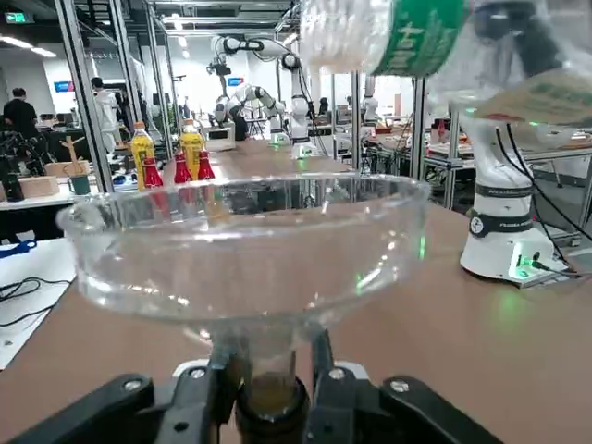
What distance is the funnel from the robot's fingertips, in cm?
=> 7.7 cm
